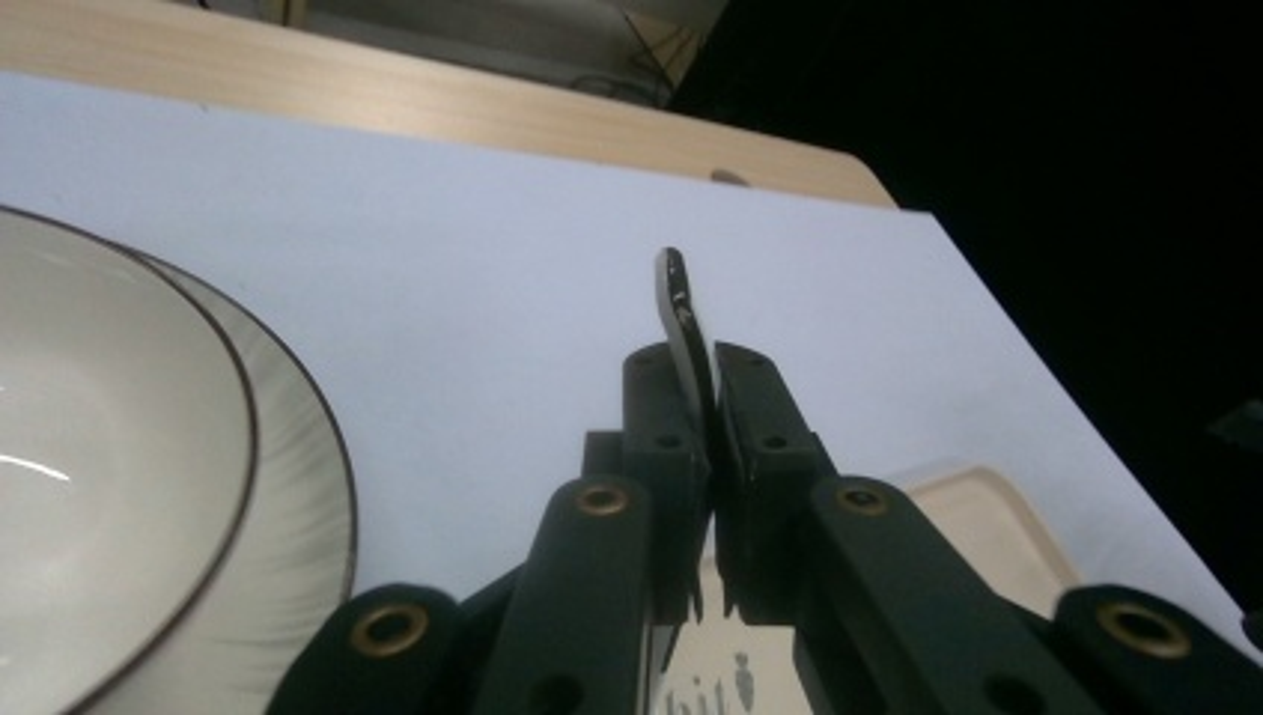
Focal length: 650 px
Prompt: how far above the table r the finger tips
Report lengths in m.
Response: roughly 0.140 metres

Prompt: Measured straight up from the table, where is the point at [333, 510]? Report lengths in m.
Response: roughly 0.032 metres

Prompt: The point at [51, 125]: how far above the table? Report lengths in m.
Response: roughly 0.000 metres

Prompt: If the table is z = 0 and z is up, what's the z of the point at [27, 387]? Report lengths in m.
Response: roughly 0.017 metres

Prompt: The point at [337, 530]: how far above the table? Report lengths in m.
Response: roughly 0.033 metres

